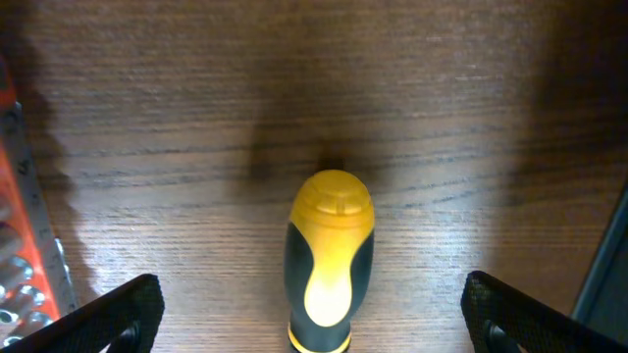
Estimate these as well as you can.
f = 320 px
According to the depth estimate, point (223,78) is 10.2 centimeters from the camera.
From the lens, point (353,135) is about 10.9 centimeters away.
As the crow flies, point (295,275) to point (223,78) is 6.6 centimeters.
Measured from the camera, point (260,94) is 10.4 centimeters away.
